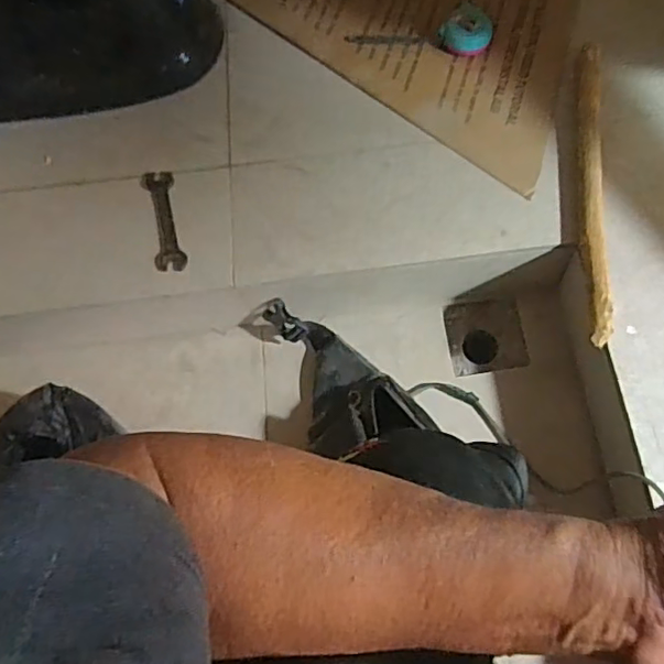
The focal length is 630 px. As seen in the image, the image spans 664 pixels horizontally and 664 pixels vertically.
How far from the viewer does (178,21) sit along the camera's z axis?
2.678 feet

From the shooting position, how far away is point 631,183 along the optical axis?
71.7 centimetres

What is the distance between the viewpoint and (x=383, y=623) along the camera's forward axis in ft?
0.93

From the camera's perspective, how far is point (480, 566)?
27.6cm

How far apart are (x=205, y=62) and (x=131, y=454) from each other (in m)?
0.71

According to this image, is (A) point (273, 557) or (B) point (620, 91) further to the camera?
(B) point (620, 91)

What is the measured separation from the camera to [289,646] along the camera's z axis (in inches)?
11.14

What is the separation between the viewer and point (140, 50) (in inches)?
32.63

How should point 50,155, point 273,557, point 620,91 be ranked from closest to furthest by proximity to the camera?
point 273,557 < point 620,91 < point 50,155

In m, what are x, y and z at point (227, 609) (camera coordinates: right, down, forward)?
(-0.042, 0.116, 0.277)

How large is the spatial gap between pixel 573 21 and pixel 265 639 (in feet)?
2.85

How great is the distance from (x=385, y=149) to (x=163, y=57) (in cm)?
30.9

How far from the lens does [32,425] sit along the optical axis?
76.3 cm

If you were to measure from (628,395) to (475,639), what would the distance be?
1.392ft

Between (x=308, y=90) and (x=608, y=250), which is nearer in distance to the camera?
(x=608, y=250)

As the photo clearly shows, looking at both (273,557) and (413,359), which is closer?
(273,557)

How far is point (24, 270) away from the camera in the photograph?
801 mm

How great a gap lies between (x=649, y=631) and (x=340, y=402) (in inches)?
19.98

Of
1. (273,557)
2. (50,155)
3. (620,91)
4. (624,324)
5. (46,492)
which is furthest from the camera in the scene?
(50,155)

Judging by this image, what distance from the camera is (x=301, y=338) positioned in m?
0.82

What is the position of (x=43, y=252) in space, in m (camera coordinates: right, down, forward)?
(-0.331, -0.095, 0.800)

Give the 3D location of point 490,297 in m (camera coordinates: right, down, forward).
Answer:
(0.219, -0.047, 0.830)

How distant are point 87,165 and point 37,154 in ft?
0.23
